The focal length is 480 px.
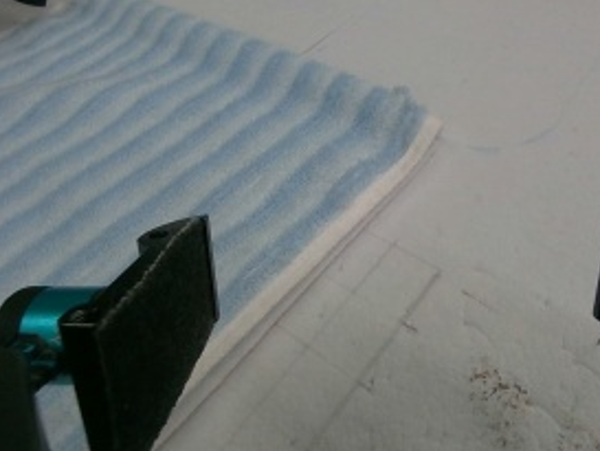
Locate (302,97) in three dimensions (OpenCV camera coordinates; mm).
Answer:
(2, -62, 235)

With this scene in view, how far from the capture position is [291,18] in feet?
0.94

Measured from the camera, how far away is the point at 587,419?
0.406 ft

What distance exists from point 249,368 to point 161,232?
71 mm

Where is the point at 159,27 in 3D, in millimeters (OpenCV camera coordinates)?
(-84, -120, 299)

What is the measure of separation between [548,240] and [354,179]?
0.255 feet

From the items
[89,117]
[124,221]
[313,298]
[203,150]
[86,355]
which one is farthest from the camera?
[89,117]

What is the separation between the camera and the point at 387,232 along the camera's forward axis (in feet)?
0.57

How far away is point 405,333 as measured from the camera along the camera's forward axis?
14.9cm

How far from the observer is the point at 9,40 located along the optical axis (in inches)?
12.27

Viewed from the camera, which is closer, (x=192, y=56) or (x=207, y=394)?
(x=207, y=394)

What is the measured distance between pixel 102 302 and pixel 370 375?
0.09 meters

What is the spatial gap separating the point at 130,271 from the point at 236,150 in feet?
0.46

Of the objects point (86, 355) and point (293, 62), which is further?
point (293, 62)

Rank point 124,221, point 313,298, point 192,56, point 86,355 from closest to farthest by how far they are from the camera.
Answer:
point 86,355
point 313,298
point 124,221
point 192,56

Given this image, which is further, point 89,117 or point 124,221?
point 89,117

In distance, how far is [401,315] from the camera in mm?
153

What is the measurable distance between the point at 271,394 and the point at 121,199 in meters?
0.11

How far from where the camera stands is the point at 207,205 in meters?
0.20

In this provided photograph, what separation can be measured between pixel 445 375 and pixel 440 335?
0.042ft

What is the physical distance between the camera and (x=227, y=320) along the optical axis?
0.16 m

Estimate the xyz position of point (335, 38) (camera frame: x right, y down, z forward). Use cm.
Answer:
(2.0, -10.5, 26.6)

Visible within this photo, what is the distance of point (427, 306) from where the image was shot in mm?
154
